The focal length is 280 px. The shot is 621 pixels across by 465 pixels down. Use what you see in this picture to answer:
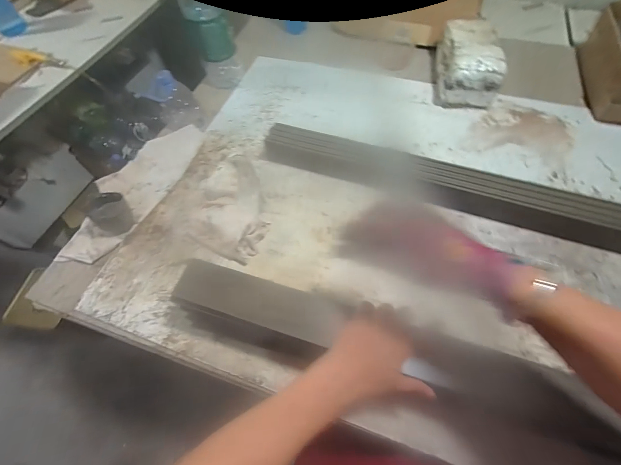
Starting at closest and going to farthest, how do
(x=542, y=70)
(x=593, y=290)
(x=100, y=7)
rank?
(x=593, y=290) → (x=542, y=70) → (x=100, y=7)

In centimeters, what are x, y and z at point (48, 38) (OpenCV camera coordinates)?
(-102.6, -76.1, 109.6)

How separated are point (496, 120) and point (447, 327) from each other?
553 mm

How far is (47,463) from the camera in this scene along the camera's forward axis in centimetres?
127.8

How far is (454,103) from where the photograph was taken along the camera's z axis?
72.6 cm

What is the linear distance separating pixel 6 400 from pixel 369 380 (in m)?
2.094

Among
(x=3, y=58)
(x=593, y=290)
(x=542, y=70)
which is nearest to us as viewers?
(x=593, y=290)

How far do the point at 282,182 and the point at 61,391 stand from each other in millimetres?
1707

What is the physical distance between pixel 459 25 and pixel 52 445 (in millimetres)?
2286

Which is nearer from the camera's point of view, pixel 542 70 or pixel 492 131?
pixel 492 131

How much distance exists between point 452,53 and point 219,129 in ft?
2.062

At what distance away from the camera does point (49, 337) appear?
4.832ft

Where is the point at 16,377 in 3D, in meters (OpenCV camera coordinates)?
(-1.546, 0.762, 1.470)

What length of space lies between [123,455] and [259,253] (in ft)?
3.982

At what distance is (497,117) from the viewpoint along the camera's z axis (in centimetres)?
72.3

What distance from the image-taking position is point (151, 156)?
686mm

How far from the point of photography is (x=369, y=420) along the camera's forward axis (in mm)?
412

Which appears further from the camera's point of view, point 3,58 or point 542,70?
point 3,58

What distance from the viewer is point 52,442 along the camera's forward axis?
131.8 cm

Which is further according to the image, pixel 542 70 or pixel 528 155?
pixel 542 70

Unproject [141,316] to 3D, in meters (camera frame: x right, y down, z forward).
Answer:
(-0.301, 0.149, 0.499)

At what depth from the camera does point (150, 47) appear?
5.002 ft

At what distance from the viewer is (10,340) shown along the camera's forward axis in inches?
58.25
